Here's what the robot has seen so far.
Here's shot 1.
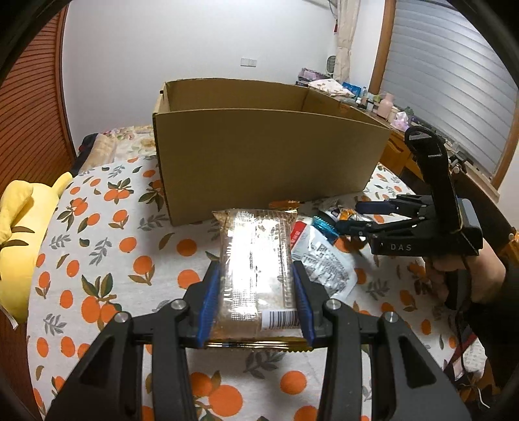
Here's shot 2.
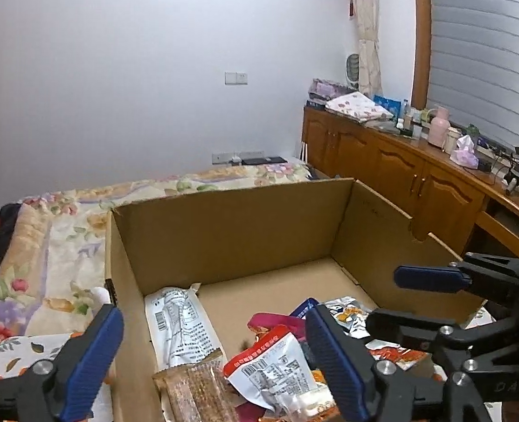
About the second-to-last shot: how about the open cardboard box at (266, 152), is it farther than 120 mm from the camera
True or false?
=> True.
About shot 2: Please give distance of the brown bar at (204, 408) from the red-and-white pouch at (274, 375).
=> approx 61 mm
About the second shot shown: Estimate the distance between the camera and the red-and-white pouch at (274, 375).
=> Looks like 201 mm.
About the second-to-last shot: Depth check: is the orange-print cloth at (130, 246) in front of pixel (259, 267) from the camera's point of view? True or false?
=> False.
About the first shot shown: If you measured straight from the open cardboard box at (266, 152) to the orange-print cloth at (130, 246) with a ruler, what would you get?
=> Roughly 166 mm in a straight line.
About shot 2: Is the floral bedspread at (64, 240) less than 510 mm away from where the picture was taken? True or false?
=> False.
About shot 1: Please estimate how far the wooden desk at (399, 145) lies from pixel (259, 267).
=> 1462 mm or so.
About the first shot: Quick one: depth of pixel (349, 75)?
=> Somewhere near 1610 mm.
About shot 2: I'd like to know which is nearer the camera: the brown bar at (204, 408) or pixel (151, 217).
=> The brown bar at (204, 408) is closer to the camera.
